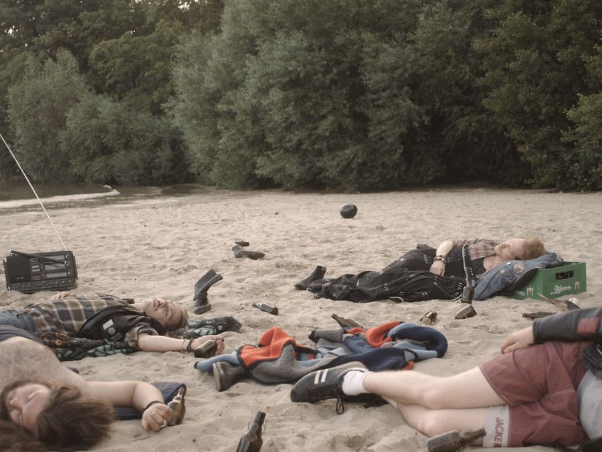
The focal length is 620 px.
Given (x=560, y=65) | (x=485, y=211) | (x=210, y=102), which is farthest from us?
(x=210, y=102)

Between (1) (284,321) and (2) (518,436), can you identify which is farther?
(1) (284,321)

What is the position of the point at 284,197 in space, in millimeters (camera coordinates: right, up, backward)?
(-480, 842, -18016)

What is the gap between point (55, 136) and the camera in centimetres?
3117

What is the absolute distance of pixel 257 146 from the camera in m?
20.6

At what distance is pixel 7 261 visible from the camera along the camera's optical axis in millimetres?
5664

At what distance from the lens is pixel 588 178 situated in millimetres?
15484

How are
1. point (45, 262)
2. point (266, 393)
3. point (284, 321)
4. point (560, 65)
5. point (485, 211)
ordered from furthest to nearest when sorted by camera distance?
1. point (560, 65)
2. point (485, 211)
3. point (45, 262)
4. point (284, 321)
5. point (266, 393)

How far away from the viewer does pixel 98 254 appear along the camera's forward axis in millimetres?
8031

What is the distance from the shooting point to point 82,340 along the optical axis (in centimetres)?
406

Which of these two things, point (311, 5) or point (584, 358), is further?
point (311, 5)

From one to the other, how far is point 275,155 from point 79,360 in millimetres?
16059

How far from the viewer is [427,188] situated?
19219mm

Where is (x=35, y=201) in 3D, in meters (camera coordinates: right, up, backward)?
(-8.47, 0.79, -19.59)

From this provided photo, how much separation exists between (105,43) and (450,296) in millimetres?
31963

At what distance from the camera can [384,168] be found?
18797 millimetres

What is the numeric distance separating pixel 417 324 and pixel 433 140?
16.2 meters

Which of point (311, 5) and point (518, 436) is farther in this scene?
point (311, 5)

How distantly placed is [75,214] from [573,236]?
1065 cm

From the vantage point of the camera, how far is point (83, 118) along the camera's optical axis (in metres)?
29.3

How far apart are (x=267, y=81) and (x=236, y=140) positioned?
114 inches

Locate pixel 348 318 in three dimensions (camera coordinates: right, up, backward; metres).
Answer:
(0.36, -0.70, -4.66)

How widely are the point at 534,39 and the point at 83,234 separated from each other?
11908mm
